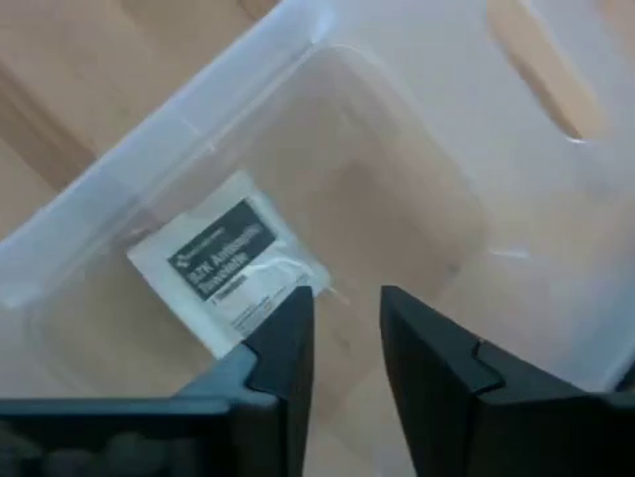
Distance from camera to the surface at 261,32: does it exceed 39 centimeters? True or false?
false
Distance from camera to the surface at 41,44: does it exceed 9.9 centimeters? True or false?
true
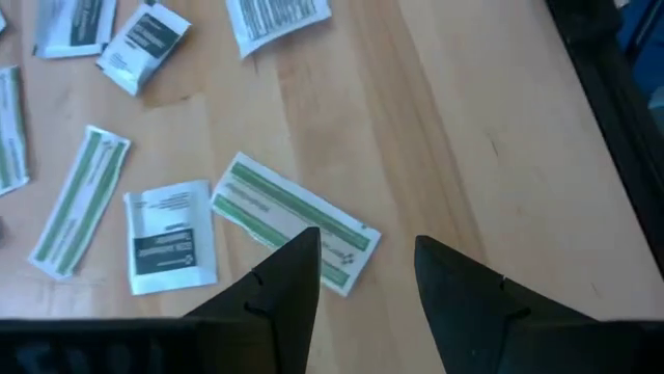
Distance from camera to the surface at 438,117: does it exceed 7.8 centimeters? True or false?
true
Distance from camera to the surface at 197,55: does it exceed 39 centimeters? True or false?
false
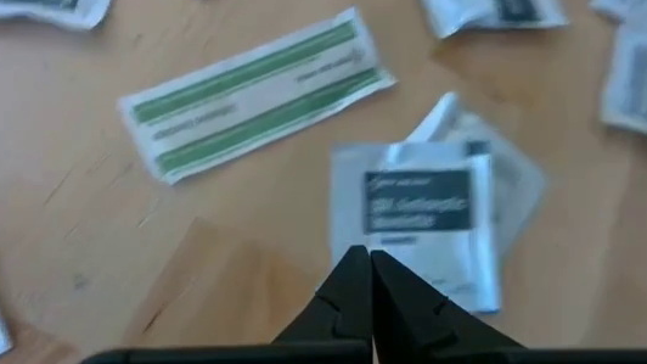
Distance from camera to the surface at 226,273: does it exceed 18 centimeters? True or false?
false
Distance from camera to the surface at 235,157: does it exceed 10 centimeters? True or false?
true
